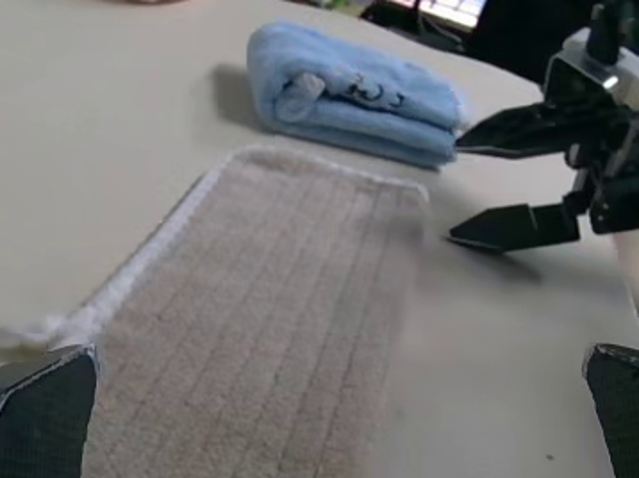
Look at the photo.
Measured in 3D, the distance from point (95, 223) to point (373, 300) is 13.0 cm.
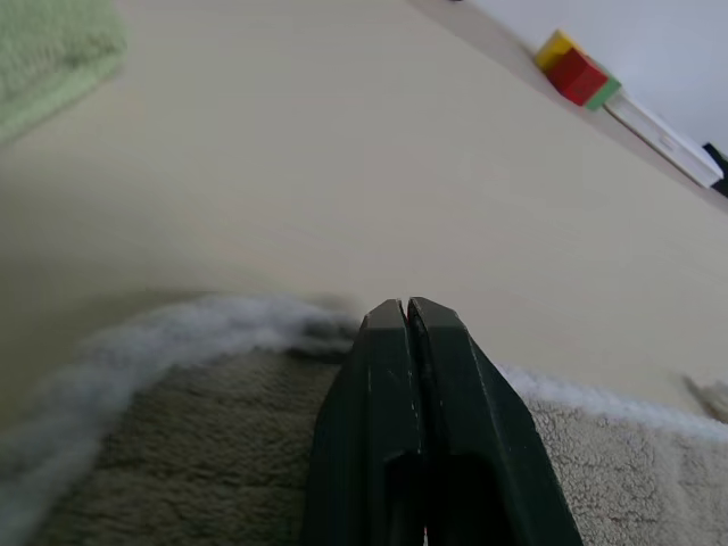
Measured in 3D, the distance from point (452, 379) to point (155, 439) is 4.6 cm.
